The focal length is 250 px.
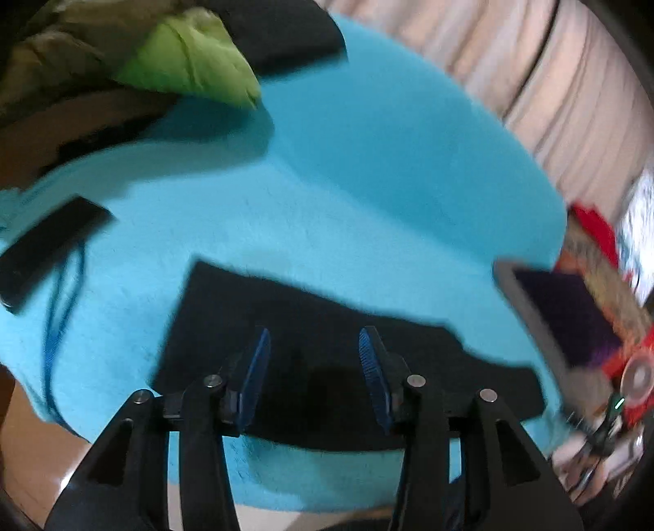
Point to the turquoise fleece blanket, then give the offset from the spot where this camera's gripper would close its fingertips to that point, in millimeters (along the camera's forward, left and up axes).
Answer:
(367,196), offset (473, -124, 212)

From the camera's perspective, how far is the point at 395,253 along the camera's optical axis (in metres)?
0.479

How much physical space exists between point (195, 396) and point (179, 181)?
0.357 meters

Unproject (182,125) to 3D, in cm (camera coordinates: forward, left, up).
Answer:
(45.8, 31.1, 33.0)

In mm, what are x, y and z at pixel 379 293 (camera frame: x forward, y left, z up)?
(337, -84, -35)

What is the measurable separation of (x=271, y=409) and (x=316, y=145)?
0.548 meters

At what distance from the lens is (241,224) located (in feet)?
1.032

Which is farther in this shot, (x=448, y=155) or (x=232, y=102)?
(x=448, y=155)

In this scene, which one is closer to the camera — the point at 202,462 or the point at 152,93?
the point at 202,462

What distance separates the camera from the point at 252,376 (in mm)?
86

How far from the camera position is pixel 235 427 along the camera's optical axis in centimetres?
6.3

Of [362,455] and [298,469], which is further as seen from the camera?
[362,455]

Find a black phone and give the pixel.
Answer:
(49, 248)

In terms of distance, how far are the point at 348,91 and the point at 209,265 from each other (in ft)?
1.703

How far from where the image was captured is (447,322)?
14.43 inches

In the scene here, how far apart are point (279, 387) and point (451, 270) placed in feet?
1.842

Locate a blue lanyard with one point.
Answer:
(53, 339)

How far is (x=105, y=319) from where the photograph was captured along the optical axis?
140 mm

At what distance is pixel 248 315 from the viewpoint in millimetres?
210

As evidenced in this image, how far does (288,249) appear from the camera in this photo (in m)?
0.319
